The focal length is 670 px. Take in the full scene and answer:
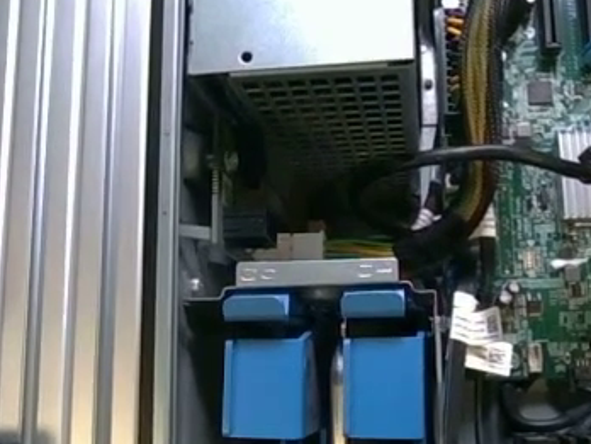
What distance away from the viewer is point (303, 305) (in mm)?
185

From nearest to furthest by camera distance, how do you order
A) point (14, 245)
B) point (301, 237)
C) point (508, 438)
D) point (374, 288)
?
point (374, 288) < point (301, 237) < point (508, 438) < point (14, 245)

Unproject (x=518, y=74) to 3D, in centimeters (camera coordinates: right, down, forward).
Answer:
(11.0, -7.2, 32.6)

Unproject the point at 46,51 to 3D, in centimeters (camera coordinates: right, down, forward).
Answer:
(-14.2, -9.7, 40.9)

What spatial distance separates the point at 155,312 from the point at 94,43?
0.27 meters

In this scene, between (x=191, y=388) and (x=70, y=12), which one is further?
(x=70, y=12)

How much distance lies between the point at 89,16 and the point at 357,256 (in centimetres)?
25.1

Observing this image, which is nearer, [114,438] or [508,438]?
[508,438]

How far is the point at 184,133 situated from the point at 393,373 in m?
0.09

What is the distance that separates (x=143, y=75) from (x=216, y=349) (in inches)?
9.35

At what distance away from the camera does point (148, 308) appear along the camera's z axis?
174 mm

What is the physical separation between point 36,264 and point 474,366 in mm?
250

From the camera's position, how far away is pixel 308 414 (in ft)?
0.58

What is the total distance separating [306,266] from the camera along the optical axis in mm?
183

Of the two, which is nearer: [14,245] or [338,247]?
[338,247]

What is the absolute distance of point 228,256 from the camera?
0.21 m

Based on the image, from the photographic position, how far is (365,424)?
0.17 metres

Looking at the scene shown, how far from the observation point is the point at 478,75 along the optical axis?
9.64 inches

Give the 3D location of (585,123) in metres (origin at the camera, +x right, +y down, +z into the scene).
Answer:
(0.139, -0.047, 0.313)

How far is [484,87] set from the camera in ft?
0.80

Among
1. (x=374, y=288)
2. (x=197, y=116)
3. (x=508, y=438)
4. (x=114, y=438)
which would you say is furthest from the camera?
(x=114, y=438)

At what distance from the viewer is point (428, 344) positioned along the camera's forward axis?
0.572 ft

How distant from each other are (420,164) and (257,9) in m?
0.08
